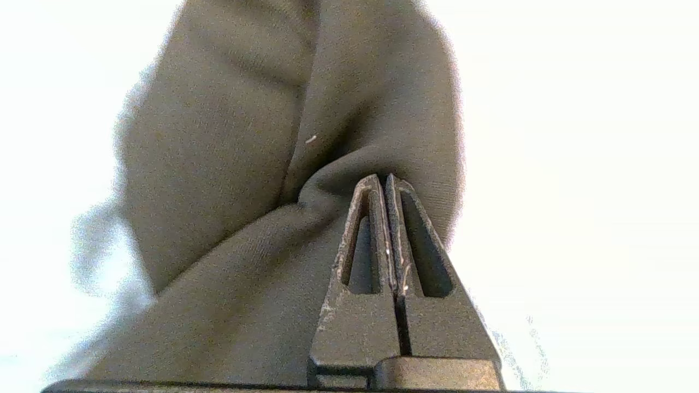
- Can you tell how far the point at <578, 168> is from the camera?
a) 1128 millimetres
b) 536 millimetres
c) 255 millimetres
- c)
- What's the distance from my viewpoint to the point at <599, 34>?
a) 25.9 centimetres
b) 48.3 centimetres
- a)
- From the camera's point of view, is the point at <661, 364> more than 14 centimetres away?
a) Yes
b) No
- a)
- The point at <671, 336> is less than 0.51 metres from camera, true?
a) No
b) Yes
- b)
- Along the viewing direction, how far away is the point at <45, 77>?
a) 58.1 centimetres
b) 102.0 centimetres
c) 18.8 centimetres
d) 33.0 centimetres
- c)
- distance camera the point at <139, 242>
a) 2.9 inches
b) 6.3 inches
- b)
